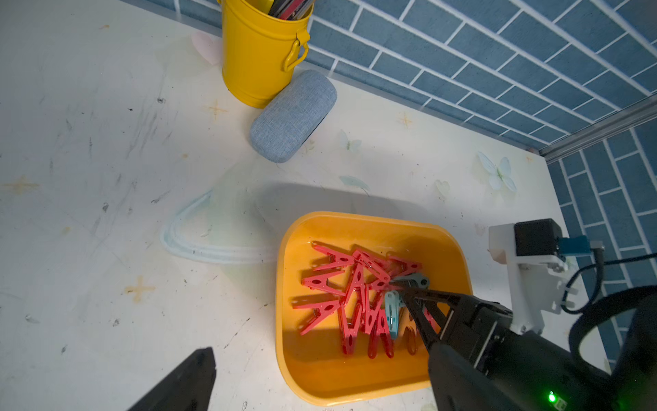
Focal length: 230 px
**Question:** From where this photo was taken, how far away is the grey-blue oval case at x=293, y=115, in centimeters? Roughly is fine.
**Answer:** 29 cm

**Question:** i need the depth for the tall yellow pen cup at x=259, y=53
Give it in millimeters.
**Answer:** 255 mm

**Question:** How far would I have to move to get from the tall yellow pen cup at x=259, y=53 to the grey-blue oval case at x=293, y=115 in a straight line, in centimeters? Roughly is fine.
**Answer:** 7 cm

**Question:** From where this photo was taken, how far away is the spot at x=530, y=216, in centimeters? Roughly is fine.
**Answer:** 51 cm

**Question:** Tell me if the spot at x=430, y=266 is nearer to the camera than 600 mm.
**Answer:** yep

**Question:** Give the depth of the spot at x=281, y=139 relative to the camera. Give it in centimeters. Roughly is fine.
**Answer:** 28 cm

